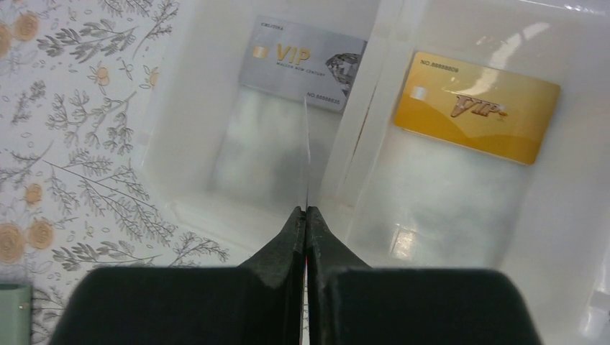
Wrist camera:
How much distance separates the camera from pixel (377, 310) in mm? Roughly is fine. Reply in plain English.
From the lens, pixel (377, 310) is about 31 millimetres away.
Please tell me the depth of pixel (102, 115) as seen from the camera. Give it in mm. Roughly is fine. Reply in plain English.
From the look of it, pixel (102, 115) is 279 millimetres from the camera.
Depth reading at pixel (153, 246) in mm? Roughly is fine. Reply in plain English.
Pixel (153, 246) has a depth from the camera of 263 millimetres.
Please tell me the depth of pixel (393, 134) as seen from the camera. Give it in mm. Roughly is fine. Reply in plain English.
Pixel (393, 134) is at a depth of 222 millimetres.
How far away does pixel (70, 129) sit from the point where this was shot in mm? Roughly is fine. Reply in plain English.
Pixel (70, 129) lies at roughly 286 millimetres from the camera.
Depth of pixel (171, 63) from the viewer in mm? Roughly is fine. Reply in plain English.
The camera depth at pixel (171, 63) is 179 millimetres.
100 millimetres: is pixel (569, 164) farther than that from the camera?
yep
